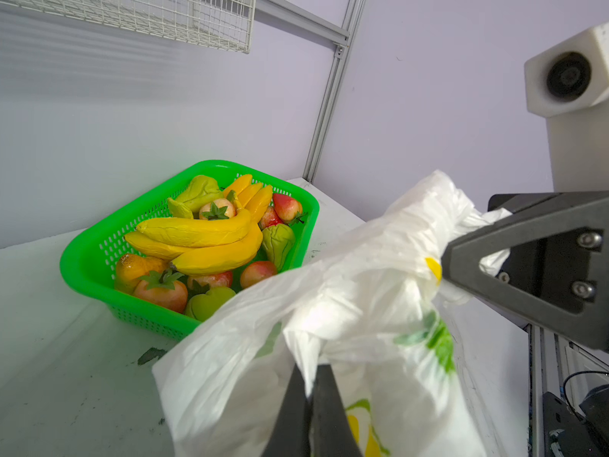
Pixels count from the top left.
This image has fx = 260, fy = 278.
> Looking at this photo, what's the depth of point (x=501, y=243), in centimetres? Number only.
11.2
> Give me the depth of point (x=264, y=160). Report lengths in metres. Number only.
0.731
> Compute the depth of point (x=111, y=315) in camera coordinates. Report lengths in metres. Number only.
0.356
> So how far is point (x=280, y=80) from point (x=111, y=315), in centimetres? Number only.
56.0
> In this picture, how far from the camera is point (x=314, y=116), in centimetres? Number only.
79.1
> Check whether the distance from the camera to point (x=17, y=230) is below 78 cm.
yes
